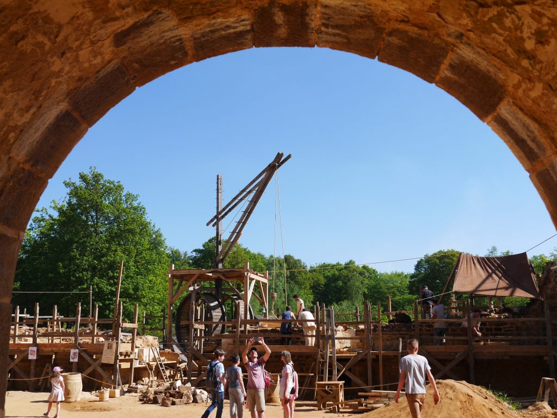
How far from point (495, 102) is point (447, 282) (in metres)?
15.6

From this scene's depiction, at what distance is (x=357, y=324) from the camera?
1670 cm

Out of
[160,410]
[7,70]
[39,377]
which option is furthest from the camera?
[39,377]

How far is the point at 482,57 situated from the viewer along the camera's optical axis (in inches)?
108

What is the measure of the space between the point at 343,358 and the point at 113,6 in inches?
571

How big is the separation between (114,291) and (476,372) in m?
22.6

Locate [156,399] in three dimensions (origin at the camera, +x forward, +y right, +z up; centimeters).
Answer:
(1465, -358, -562)

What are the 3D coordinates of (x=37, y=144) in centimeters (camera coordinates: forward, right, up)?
(292, -142, 38)

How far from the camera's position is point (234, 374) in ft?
26.6

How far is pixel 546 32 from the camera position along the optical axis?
2408mm

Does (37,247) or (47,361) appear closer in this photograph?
(47,361)

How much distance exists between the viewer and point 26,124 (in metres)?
2.82

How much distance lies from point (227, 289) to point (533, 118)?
42.6 meters

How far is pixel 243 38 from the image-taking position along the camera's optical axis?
9.98 ft

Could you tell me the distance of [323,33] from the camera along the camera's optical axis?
2984mm

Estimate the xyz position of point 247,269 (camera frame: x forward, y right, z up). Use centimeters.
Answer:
(1781, -112, -218)

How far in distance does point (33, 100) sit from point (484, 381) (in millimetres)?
14953

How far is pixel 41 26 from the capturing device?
2.56 metres

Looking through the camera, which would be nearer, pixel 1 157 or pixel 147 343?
pixel 1 157

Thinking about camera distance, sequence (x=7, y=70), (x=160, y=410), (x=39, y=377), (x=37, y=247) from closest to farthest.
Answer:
(x=7, y=70) → (x=160, y=410) → (x=39, y=377) → (x=37, y=247)

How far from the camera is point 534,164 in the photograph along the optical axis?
289 cm

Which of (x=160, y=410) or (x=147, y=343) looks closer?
(x=160, y=410)

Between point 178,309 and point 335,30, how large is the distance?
67.8 feet
